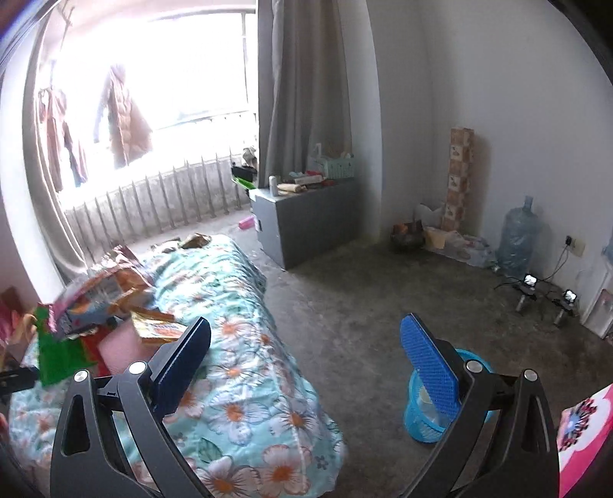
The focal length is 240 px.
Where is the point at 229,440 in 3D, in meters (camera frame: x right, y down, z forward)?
(-0.074, 0.185, 0.169)

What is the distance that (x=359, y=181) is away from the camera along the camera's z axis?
149.8 cm

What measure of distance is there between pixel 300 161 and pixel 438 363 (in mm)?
1552

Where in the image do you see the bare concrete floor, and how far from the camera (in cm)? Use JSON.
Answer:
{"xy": [364, 299], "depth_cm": 107.6}

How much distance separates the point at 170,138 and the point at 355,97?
1.736 meters

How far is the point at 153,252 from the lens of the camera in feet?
1.785

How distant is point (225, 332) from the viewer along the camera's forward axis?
0.306 m

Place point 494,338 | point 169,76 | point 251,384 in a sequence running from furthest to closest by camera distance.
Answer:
point 169,76 → point 494,338 → point 251,384

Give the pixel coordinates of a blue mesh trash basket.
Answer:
(429, 414)

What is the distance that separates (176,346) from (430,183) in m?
1.899

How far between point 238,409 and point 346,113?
164.3 centimetres

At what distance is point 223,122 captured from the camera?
203.2 centimetres

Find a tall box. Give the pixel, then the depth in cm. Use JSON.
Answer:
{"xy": [458, 180], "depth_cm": 121.2}

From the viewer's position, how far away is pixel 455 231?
1.311 metres

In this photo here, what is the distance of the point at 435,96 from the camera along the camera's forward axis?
1.258 meters

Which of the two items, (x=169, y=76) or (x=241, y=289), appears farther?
(x=169, y=76)

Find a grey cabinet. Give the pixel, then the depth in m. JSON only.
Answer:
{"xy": [307, 218], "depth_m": 1.299}

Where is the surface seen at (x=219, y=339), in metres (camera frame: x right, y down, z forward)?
(-0.116, 0.119, 0.294)

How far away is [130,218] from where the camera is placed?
6.248 ft

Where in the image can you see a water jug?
(517,238)

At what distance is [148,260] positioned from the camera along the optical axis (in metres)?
0.494

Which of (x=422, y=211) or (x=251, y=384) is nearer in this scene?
(x=251, y=384)
